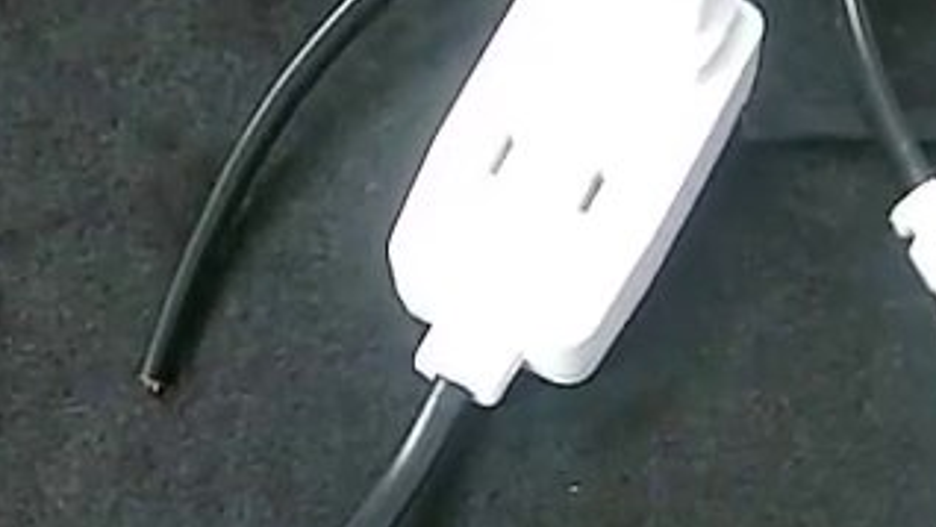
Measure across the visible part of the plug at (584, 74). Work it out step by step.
Physical span ≈ 3.0 cm
Edge pixels: (499, 32), (723, 144)
Span in pixels = √((723 − 499)² + (144 − 32)²) = 250 px
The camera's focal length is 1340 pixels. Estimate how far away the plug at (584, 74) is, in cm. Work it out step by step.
Depth = focal length × physical span ÷ span in pixels = 1340 × 3.0 ÷ 250 = 16.1 cm
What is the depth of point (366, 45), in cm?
19.4
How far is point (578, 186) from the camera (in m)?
0.159
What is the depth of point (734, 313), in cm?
17.4
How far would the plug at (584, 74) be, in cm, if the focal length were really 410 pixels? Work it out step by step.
Depth = focal length × physical span ÷ span in pixels = 410 × 3.0 ÷ 250 = 4.9 cm
